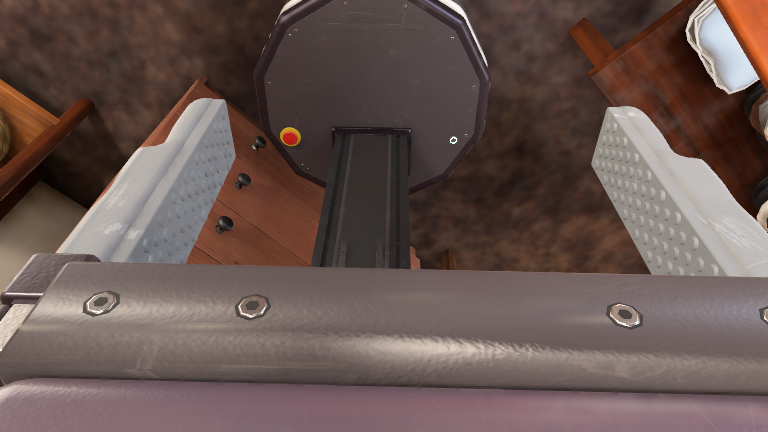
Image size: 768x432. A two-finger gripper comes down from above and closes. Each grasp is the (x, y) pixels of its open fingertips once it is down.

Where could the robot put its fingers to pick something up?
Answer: [[278, 132], [302, 141]]

